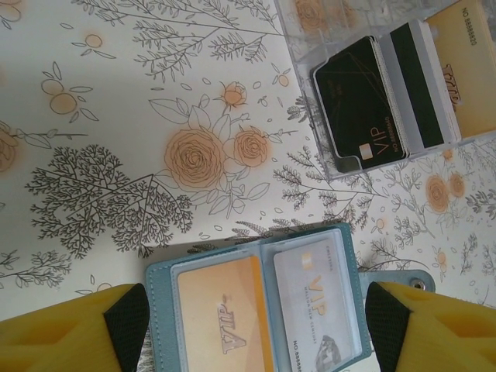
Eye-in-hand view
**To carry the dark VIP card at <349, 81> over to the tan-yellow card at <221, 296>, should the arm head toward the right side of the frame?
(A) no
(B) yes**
(A)

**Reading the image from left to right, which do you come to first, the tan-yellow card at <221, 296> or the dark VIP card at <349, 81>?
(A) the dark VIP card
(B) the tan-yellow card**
(B)

